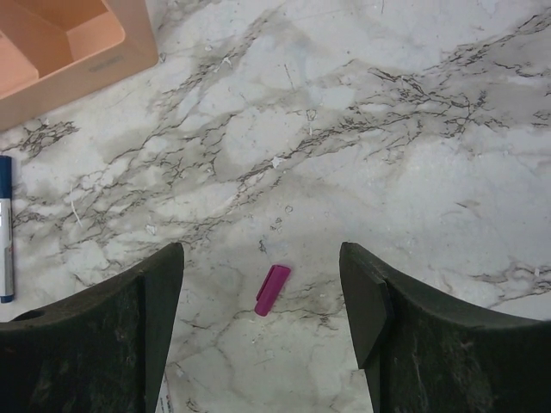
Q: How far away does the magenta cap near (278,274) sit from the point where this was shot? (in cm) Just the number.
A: 25.0
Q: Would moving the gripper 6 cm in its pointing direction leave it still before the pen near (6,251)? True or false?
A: true
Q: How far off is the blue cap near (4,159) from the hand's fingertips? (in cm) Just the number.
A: 30.6
